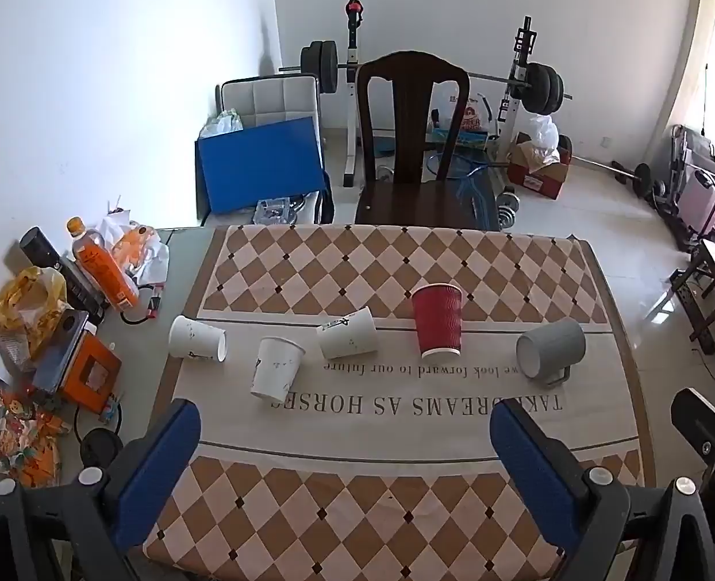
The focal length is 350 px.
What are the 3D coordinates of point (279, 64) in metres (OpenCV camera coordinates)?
(-0.510, -1.527, 1.989)

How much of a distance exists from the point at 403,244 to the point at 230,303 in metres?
0.375

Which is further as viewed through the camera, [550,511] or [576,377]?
[576,377]

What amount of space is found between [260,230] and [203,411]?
0.421 m

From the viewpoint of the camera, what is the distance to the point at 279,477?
18.09 inches

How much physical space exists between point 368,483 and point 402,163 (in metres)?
1.217

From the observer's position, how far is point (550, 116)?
69.83 inches

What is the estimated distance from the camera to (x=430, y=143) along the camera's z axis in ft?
6.927

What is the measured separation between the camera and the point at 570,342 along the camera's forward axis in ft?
1.662

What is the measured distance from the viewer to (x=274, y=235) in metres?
0.761

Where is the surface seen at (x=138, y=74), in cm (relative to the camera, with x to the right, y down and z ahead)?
(-57.8, -58.7, 68.3)

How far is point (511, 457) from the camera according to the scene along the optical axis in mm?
93

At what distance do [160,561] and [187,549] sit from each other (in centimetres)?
5.8

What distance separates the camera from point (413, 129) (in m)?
1.266

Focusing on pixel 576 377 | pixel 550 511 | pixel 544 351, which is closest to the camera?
pixel 550 511

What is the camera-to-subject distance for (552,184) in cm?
198.8

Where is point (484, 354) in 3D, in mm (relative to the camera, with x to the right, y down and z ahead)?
(223, 112, 586)

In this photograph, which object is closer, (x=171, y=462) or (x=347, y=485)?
(x=171, y=462)

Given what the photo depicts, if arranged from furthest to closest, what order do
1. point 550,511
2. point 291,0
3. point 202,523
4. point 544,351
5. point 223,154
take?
point 291,0 → point 223,154 → point 544,351 → point 202,523 → point 550,511

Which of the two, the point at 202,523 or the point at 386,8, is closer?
the point at 202,523

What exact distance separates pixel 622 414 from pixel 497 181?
1920 mm

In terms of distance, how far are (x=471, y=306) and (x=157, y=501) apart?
634 millimetres

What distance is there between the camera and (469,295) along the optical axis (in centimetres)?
66.4
